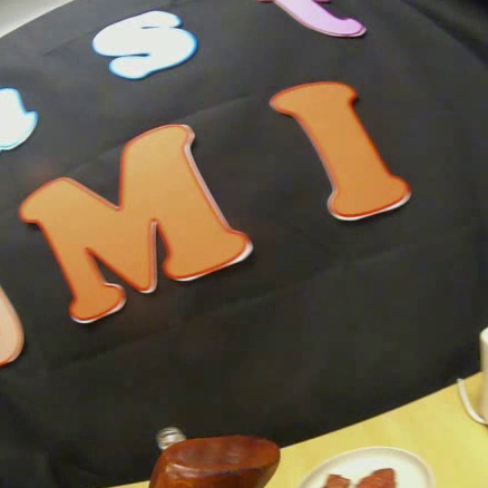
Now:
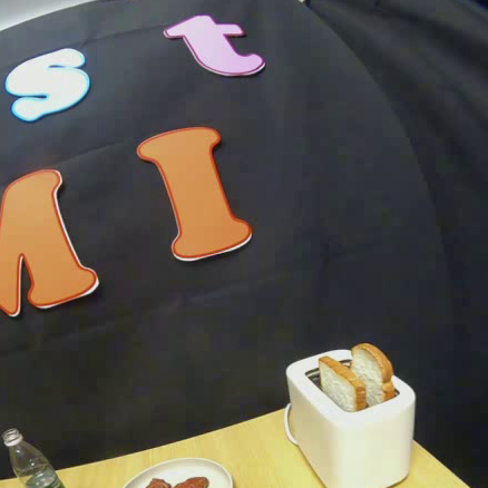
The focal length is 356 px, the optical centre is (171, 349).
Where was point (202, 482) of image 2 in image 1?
[390, 475]
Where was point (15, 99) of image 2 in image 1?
[111, 59]
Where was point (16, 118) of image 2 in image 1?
[118, 77]
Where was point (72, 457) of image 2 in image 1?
hidden
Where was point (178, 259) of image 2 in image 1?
[338, 218]
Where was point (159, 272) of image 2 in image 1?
[316, 234]
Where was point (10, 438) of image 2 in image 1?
[168, 437]
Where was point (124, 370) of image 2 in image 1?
[284, 350]
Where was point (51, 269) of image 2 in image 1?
[192, 234]
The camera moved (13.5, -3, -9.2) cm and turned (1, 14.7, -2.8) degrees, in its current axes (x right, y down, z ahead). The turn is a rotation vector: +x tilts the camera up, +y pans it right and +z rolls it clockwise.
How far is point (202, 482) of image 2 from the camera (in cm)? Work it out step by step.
Same point in image 1: (390, 475)
Lens distortion: too large to triangulate
Depth by eye ≈ 54.8 cm
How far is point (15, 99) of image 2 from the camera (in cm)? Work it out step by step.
Same point in image 1: (111, 59)
Lens distortion: too large to triangulate
Depth by eye ≈ 52.9 cm
